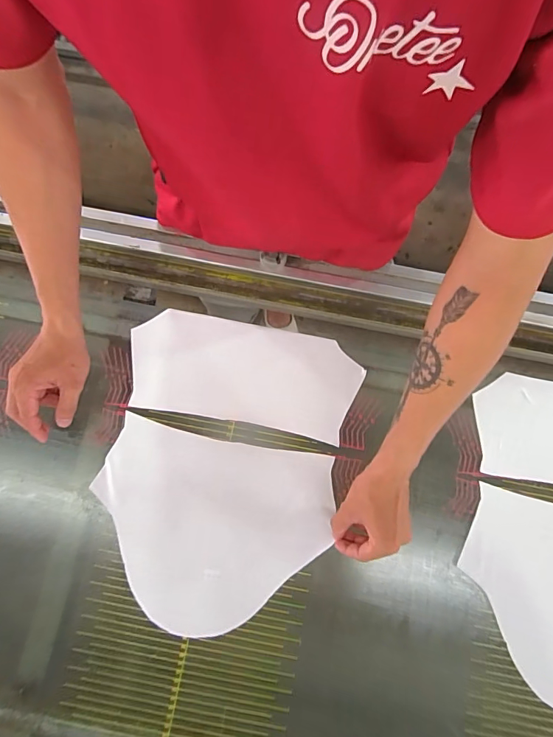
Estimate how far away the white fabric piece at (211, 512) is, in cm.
54.3
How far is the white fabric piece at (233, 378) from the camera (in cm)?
60.2
